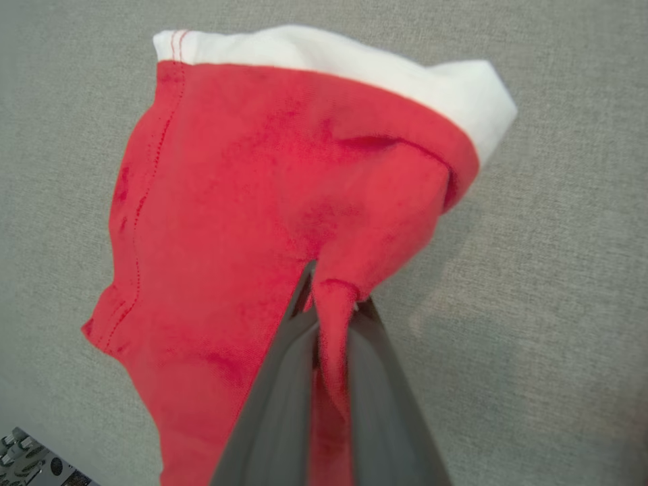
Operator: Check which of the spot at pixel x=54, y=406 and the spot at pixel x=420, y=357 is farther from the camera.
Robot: the spot at pixel x=54, y=406
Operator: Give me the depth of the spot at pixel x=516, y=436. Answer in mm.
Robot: It's about 138 millimeters away.
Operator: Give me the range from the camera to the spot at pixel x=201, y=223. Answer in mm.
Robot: The depth is 149 millimeters.
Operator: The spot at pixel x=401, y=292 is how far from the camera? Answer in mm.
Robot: It's about 155 millimeters away.
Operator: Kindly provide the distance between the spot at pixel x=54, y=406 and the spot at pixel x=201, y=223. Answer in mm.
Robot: Roughly 184 millimeters.
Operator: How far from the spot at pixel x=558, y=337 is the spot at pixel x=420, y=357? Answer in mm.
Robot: That's roughly 57 millimeters.
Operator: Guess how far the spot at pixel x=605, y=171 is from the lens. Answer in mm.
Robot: 143 millimeters.
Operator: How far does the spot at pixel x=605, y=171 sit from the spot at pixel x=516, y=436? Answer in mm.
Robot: Looks like 119 millimeters.
